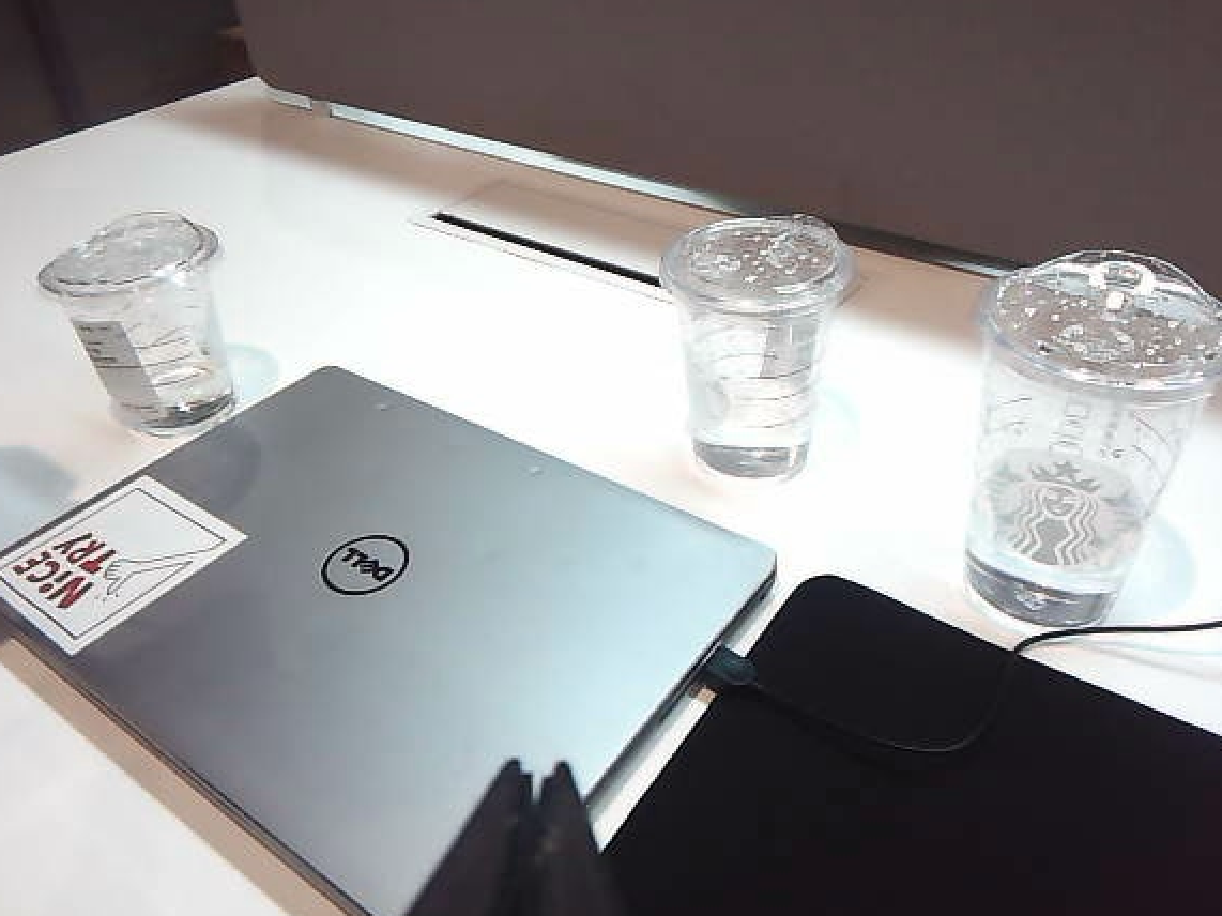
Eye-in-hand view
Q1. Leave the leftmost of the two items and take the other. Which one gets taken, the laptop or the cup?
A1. the cup

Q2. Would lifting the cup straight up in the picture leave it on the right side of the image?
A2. yes

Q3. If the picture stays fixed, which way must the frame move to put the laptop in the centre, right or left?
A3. left

